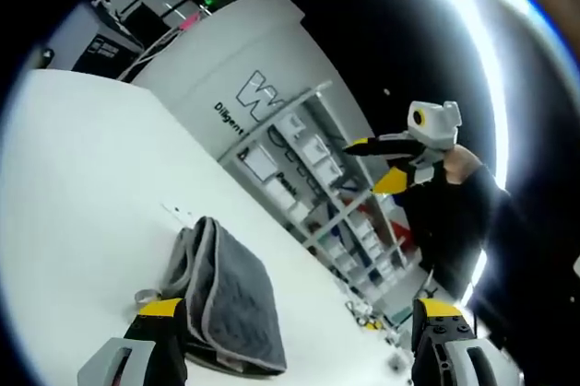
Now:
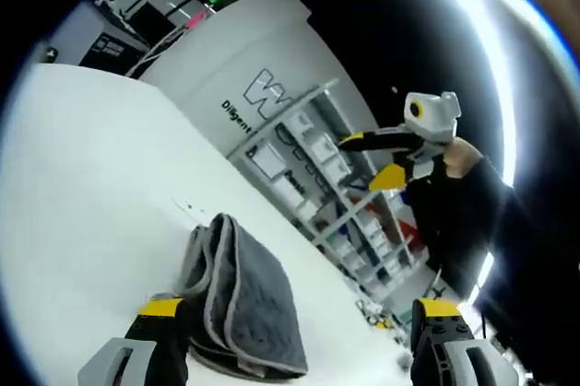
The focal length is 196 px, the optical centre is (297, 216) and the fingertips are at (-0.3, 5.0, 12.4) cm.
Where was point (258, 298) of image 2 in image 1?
[236, 296]
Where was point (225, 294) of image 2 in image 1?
[203, 291]
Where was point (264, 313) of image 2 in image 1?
[239, 310]
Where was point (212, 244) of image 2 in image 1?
[194, 245]
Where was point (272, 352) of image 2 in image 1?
[248, 347]
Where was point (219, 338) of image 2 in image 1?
[197, 332]
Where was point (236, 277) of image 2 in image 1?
[214, 276]
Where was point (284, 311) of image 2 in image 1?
[261, 309]
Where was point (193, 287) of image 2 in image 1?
[173, 285]
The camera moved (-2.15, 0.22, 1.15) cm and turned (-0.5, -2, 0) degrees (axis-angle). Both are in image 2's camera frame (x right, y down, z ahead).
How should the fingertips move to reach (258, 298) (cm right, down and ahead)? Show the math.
Match in image 1: (236, 296)
Lens distortion: too large to triangulate
Depth by eye ~ 19.6 cm
Right of the camera ~ -4.2 cm
Down from the camera ~ 8.9 cm
Offset = (right, down, depth) - fingertips = (-4.2, 8.9, 19.6) - (-0.3, 5.0, 12.4) = (-3.9, 3.9, 7.2) cm
Between the fingers? no
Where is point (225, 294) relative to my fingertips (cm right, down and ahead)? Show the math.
Match in image 1: (203, 291)
Lens distortion: too large to triangulate
Depth by eye ~ 16.2 cm
Right of the camera ~ -6.6 cm
Down from the camera ~ 7.1 cm
Offset = (right, down, depth) - fingertips = (-6.6, 7.1, 16.2) - (-0.3, 5.0, 12.4) = (-6.3, 2.1, 3.8) cm
Between the fingers? no
